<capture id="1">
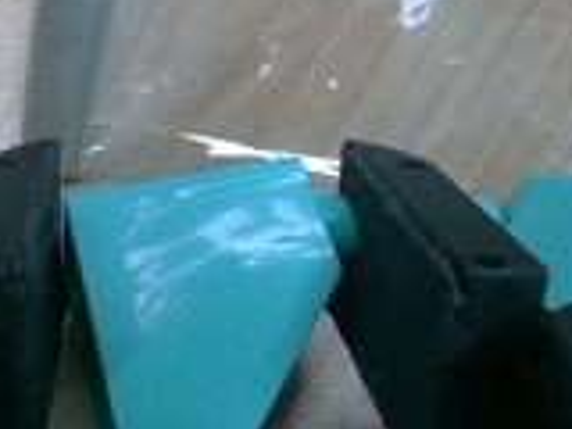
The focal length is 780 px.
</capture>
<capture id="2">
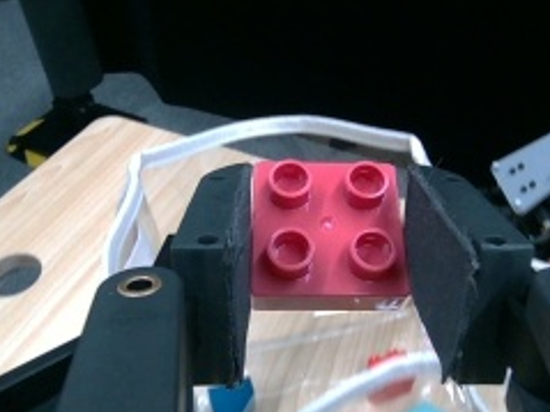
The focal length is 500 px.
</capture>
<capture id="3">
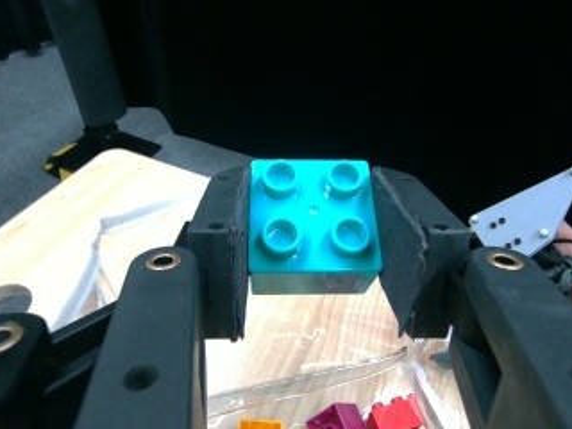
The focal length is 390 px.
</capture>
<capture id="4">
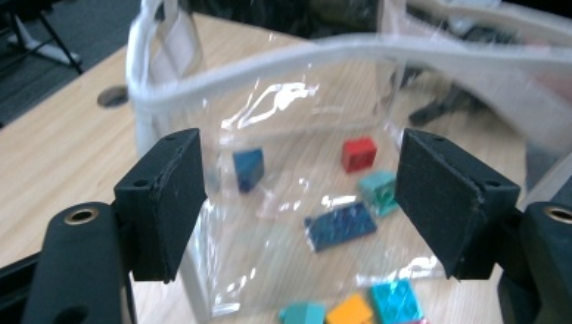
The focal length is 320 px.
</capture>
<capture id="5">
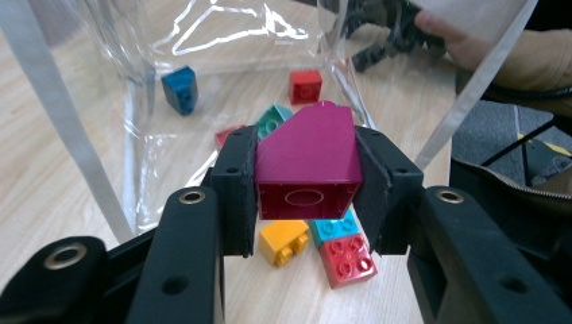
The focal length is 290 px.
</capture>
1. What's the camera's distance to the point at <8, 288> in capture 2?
18.1 inches
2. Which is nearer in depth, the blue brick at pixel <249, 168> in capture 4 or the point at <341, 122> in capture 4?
the blue brick at pixel <249, 168> in capture 4
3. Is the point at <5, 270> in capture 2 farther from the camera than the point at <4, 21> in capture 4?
no
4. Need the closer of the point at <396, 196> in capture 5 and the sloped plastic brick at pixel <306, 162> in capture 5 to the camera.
the point at <396, 196> in capture 5
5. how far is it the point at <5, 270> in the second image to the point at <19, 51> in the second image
79.1 inches
